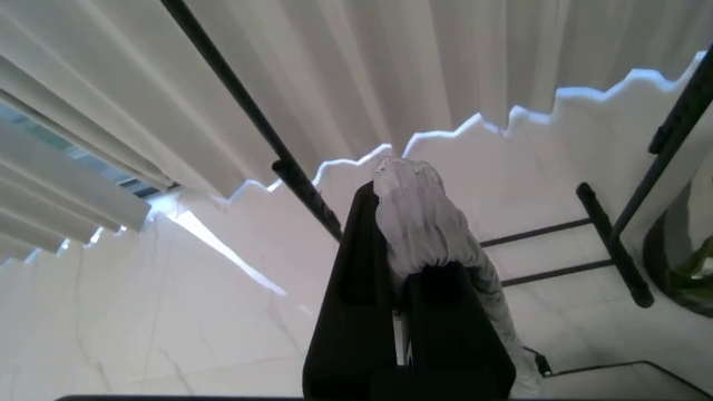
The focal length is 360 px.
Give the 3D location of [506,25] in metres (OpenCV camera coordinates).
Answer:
(0.444, -0.522, 1.049)

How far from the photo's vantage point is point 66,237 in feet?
5.945

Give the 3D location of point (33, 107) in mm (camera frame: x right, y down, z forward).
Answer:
(-1099, -329, 1222)

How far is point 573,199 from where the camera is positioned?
1.193 metres

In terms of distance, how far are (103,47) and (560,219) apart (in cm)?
150.7

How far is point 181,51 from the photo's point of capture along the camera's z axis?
42.40 inches

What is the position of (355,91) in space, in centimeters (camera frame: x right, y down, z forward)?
(0.5, -39.1, 126.9)

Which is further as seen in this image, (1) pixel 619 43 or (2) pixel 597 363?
(1) pixel 619 43

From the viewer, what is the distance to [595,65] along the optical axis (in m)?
1.249

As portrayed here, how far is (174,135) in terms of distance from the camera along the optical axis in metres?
1.357

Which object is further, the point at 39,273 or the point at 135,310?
the point at 39,273

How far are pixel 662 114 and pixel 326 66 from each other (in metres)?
1.164

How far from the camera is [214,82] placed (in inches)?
46.33

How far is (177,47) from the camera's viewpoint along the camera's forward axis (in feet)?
3.485

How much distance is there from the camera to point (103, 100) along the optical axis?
1.212m

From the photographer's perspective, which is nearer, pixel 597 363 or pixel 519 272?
pixel 597 363

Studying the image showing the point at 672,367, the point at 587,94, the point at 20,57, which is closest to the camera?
the point at 672,367

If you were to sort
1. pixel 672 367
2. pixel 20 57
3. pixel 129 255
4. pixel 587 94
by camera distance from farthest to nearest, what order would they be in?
pixel 129 255, pixel 587 94, pixel 20 57, pixel 672 367

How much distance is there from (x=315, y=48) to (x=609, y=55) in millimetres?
984

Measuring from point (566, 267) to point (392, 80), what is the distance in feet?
2.667

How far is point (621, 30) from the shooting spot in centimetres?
112.3

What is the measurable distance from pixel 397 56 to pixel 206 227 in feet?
3.588

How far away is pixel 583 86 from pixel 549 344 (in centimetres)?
95.0
